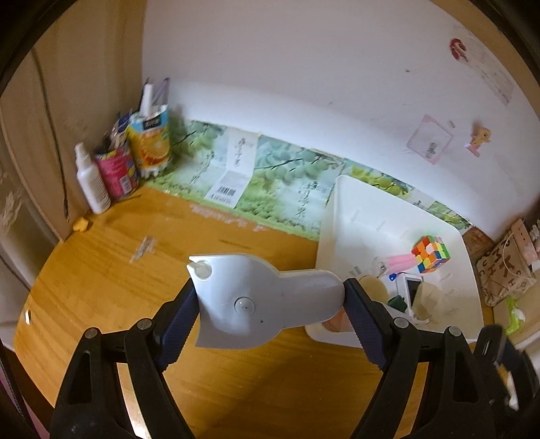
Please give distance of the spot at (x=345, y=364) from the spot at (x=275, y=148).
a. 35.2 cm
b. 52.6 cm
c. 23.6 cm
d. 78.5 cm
a.
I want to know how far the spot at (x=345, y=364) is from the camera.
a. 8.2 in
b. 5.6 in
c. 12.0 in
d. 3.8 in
a.
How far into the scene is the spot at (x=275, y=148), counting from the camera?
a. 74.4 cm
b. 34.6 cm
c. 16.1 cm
b.
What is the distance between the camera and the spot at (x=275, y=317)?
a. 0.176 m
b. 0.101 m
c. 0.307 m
b.
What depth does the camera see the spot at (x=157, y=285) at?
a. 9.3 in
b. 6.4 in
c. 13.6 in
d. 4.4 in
a.
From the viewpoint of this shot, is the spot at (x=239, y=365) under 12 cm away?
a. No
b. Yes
a.
